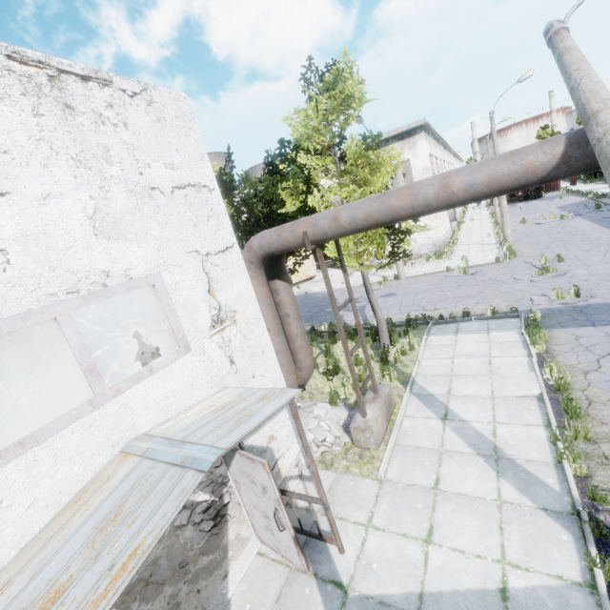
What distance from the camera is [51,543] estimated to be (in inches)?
113

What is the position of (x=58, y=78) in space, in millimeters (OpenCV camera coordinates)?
(-3021, -2776, 3740)

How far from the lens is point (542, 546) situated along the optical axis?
4359 mm

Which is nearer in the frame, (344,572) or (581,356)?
(344,572)

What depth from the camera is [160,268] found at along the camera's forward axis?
4.58m

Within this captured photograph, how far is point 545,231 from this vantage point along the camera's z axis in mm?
22516

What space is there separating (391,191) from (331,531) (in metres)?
6.08

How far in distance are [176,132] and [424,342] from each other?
9874 millimetres

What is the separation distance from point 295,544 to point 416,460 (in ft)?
9.98

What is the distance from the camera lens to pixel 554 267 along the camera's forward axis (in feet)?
48.8

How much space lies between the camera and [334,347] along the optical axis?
1331 centimetres

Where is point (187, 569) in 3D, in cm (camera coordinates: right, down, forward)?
(-211, 474, 546)

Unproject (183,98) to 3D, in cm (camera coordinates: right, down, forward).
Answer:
(-213, -362, 535)

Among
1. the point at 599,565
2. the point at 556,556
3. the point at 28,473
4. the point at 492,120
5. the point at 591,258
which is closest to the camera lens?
the point at 28,473

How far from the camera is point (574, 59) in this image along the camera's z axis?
418 centimetres

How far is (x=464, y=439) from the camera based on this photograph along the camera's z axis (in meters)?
6.55

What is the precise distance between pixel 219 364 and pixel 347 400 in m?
5.10

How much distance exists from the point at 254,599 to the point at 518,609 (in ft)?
12.1

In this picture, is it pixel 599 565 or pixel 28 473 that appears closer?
pixel 28 473

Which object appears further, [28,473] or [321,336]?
[321,336]

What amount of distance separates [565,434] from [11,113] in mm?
9855

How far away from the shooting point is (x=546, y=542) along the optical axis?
4387mm

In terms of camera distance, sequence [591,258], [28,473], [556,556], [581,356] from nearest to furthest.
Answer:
[28,473], [556,556], [581,356], [591,258]
